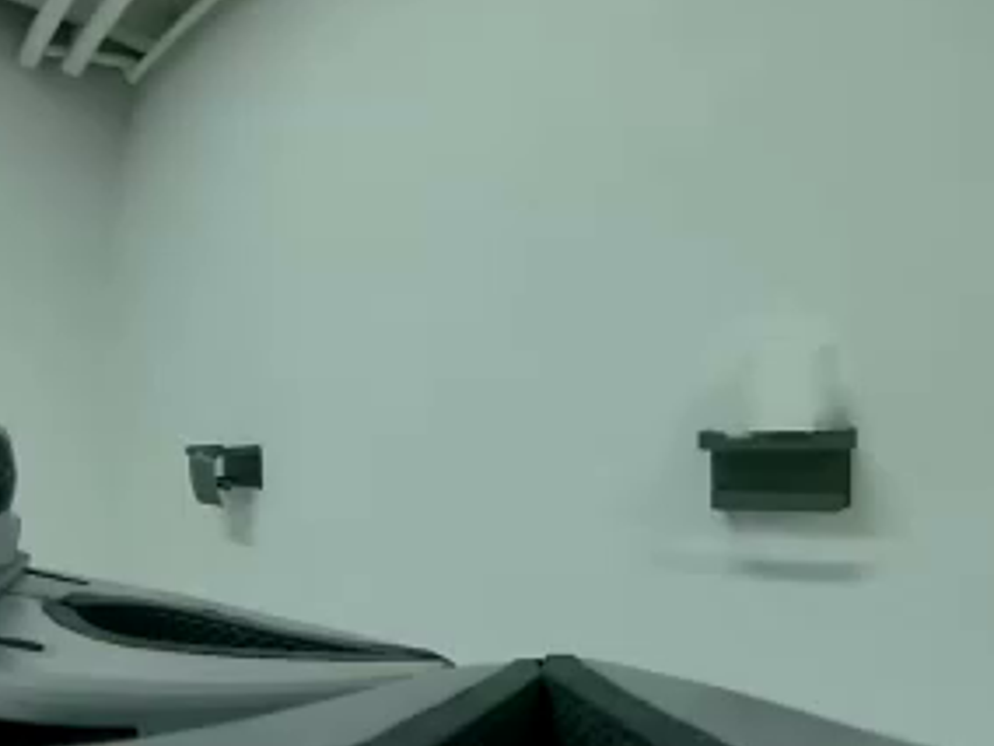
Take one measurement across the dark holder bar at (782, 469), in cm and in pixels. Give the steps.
True size ~ 16.5 cm
Edges: (712, 469), (848, 469)
Size in the image = 848 - 712 = 136 px
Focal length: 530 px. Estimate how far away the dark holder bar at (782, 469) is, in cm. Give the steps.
Distance = focal length * true size / size in the image = 530 * 16.5 / 136 = 64.3 cm
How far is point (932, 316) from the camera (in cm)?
53.1
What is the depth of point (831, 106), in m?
0.583
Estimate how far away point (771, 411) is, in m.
0.533
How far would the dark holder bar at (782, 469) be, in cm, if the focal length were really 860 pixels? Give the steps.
Distance = focal length * true size / size in the image = 860 * 16.5 / 136 = 104.3 cm
